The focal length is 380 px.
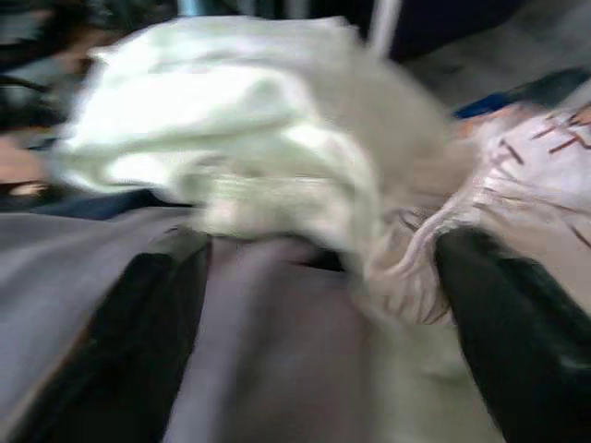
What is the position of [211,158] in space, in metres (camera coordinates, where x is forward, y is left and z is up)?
(0.121, 0.028, 0.019)

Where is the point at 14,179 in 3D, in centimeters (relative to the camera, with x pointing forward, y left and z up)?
(96.1, 72.9, 9.3)

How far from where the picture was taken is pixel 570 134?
0.12m

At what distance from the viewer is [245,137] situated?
4.70 inches

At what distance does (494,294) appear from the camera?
7.4 cm

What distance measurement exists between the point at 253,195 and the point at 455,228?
5.7 cm

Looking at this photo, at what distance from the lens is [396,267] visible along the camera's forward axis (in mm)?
103

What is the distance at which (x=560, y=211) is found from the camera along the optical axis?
0.378 ft

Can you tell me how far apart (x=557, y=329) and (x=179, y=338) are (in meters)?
0.07

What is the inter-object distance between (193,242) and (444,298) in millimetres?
65

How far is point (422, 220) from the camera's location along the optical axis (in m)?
0.12

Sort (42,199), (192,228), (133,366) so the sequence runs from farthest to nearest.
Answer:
(42,199) → (192,228) → (133,366)

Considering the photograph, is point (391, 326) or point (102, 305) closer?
point (102, 305)

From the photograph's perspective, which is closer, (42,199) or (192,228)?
(192,228)

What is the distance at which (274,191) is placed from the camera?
0.367 feet

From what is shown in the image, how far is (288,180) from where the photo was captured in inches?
4.38

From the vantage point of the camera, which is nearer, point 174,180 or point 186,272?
point 186,272

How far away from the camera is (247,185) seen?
0.11m

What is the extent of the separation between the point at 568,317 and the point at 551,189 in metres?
0.07

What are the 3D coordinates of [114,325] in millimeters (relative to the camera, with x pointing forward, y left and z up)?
(60, 30, -18)

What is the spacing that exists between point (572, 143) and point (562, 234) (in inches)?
1.29

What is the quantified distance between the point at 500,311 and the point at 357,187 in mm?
48

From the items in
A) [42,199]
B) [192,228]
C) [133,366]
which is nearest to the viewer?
[133,366]
